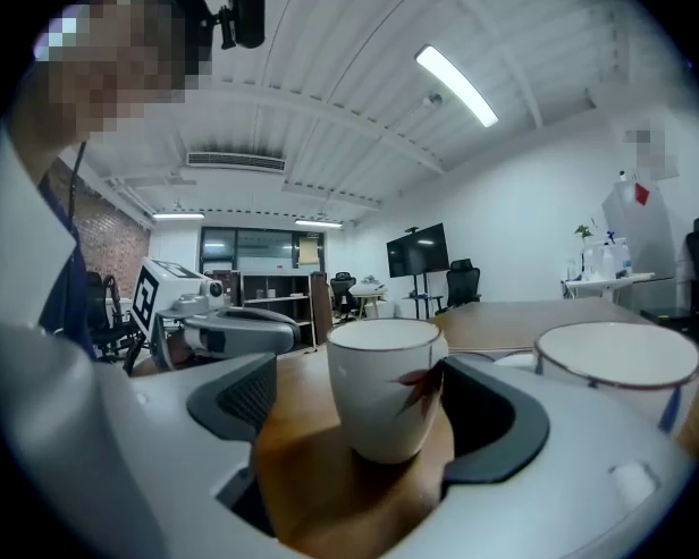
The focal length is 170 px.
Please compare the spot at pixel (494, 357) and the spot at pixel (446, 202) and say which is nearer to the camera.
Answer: The spot at pixel (494, 357)
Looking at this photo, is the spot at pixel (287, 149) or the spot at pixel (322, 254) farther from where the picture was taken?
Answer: The spot at pixel (322, 254)
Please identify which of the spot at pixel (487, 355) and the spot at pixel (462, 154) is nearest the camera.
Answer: The spot at pixel (487, 355)
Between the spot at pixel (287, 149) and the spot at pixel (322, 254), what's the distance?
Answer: 10.4 ft
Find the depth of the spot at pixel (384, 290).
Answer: 9.6 ft
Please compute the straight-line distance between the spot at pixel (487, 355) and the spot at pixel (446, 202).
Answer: 10.3 ft
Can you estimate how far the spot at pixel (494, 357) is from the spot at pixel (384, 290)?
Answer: 9.1 ft
